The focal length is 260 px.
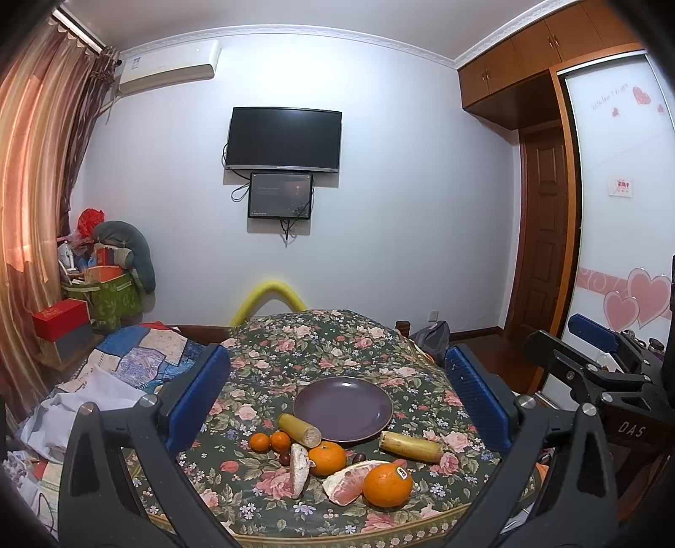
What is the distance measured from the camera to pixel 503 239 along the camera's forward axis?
80.38 inches

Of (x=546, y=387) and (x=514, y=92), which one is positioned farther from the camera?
(x=514, y=92)

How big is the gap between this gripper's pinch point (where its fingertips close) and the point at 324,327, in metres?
0.766

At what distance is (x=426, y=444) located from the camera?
0.332 metres

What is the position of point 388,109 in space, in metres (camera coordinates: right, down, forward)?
(0.372, -1.196, 1.623)

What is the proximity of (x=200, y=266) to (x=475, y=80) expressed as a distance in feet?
8.364

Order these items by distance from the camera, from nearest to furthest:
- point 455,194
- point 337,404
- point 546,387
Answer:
point 337,404 < point 546,387 < point 455,194

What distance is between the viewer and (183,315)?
159.1cm

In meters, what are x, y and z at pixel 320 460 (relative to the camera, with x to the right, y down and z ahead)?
(-0.025, 0.270, 0.299)

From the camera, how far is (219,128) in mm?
1422

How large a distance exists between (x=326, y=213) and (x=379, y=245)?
43.7 centimetres

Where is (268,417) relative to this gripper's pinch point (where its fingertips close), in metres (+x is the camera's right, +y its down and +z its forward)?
(-0.132, 0.241, 0.291)

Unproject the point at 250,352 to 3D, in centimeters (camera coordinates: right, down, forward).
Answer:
(-27.3, 25.1, 75.0)

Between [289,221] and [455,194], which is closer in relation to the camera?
[289,221]

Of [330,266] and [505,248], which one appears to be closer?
[330,266]

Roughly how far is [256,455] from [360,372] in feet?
1.255

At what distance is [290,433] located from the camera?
0.350 meters

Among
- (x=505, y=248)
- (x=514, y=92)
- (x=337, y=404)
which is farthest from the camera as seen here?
(x=505, y=248)

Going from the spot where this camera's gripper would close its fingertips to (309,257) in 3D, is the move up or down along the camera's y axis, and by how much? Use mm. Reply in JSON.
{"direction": "up", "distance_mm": 127}

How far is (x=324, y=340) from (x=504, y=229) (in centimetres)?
207.9

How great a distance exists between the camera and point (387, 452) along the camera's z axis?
1.151ft

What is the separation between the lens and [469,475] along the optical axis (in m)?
0.276

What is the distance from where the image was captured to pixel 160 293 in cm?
152.7

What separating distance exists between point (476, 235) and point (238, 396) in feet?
6.944

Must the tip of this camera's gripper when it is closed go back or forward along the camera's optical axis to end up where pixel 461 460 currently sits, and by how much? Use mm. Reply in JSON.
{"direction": "forward", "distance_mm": 189}

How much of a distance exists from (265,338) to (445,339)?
4.389 ft

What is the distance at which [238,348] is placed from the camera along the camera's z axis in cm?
77.2
